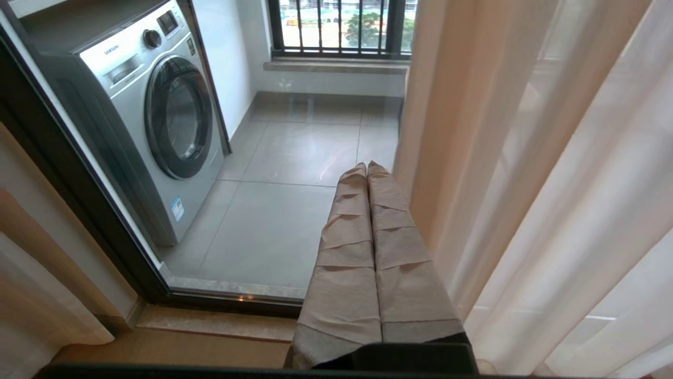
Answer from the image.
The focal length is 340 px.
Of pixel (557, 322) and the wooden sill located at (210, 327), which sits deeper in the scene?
wooden sill located at (210, 327)
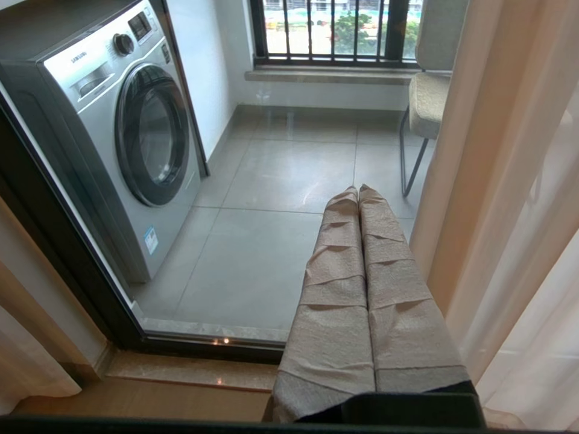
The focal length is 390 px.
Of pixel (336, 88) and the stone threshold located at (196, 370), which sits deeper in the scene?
pixel (336, 88)
